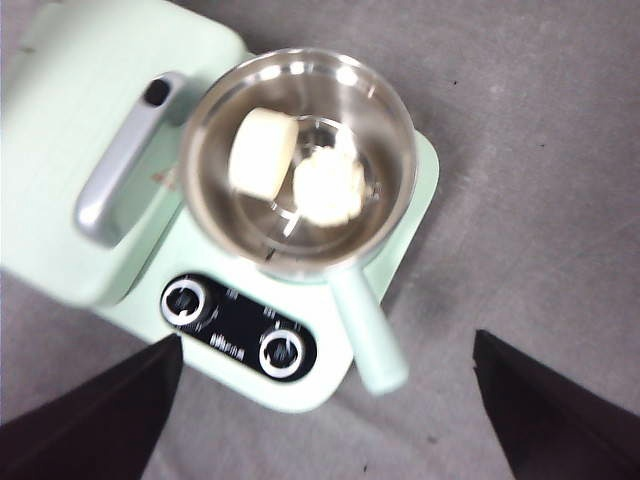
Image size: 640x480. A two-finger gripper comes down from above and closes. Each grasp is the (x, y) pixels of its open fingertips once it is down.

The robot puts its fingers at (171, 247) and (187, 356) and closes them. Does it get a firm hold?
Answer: Yes

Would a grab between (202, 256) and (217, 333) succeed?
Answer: No

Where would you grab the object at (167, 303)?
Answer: [[149, 279], [225, 327]]

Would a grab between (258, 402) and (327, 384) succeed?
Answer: No

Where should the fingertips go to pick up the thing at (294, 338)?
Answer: [[252, 352], [312, 347]]

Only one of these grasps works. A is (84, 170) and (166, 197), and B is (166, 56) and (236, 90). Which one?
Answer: A

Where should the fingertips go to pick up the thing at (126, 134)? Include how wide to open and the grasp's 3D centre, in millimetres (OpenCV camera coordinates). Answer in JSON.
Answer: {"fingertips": [[113, 129], [180, 171]], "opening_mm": 63, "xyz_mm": [-135, -66, 337]}

